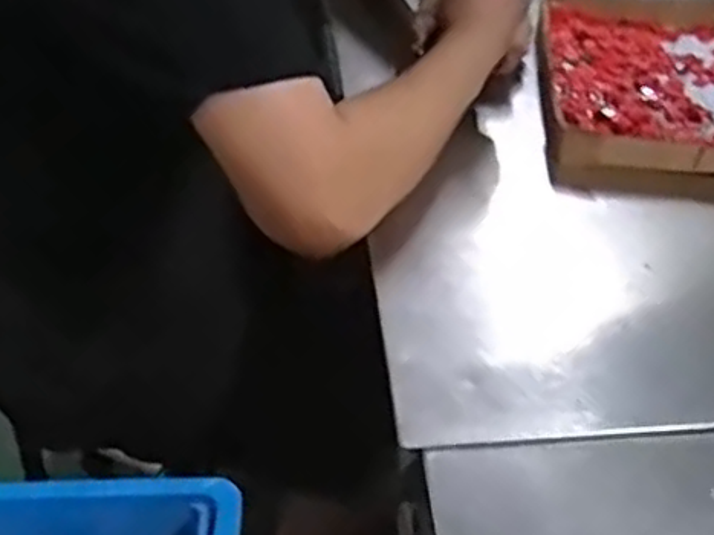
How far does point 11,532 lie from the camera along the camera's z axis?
2.495 ft

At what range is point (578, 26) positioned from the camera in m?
0.981

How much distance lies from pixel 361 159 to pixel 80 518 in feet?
1.239

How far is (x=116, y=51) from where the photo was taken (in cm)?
83.2

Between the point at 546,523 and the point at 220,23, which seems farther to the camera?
the point at 220,23

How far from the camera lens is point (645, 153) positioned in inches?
29.93

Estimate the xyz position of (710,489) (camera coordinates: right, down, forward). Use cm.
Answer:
(20.5, 12.9, 51.0)

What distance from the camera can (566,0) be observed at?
1019 millimetres

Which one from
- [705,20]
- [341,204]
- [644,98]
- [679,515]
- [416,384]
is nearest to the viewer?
[679,515]

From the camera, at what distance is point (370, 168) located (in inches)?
25.47

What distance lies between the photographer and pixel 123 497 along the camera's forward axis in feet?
2.424

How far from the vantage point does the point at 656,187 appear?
0.763 metres

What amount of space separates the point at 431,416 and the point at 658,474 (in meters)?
0.139

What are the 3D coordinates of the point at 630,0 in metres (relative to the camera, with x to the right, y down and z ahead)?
(0.313, -0.305, 1.025)

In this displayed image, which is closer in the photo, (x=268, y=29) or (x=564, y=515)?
(x=564, y=515)

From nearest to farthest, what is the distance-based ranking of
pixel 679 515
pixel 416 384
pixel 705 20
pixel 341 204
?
pixel 679 515, pixel 416 384, pixel 341 204, pixel 705 20

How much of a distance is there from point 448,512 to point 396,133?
281 millimetres

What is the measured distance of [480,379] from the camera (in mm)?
595

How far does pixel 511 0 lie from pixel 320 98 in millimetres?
252

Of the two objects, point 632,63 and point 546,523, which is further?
point 632,63

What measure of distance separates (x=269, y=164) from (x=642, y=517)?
1.066 ft

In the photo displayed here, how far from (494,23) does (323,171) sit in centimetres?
23.4

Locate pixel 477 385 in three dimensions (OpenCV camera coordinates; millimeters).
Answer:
(79, 78, 590)
